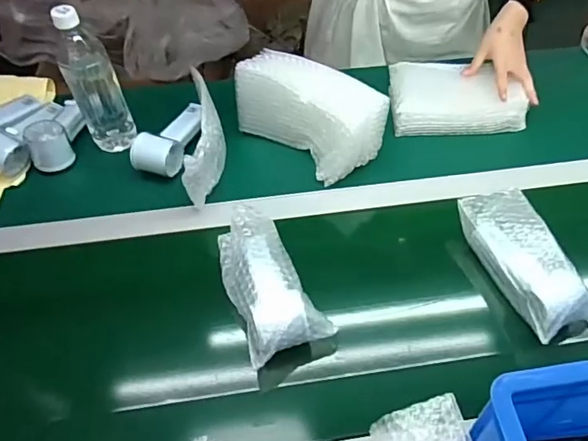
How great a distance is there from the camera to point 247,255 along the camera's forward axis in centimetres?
61.3

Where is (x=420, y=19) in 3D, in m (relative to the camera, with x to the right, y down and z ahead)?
(0.219, -0.347, 0.859)

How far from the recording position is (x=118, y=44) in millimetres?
1606

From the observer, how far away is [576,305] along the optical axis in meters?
0.554

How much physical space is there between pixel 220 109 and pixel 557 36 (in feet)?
6.622

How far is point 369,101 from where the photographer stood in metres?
0.683

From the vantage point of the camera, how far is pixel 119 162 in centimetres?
83.0

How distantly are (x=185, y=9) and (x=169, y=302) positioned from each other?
2.771 ft

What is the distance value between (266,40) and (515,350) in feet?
4.496

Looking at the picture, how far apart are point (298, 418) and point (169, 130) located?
74.7cm

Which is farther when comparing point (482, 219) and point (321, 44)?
point (321, 44)

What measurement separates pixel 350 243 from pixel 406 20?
0.399m

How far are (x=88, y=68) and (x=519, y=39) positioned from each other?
2.173 feet

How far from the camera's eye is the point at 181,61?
1.500 m

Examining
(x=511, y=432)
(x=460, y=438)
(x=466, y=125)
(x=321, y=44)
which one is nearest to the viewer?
(x=511, y=432)

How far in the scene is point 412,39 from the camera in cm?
88.5

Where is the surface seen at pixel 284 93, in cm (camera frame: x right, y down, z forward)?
(-1.3, -18.1, 72.1)

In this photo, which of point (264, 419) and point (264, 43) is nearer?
point (264, 419)

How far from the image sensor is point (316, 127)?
28.86 inches

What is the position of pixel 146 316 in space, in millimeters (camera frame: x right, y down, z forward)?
(-306, 201, 1080)

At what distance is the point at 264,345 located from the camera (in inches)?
21.55

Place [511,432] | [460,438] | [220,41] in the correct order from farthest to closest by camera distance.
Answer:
[220,41] > [460,438] > [511,432]

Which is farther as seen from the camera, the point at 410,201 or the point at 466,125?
the point at 466,125
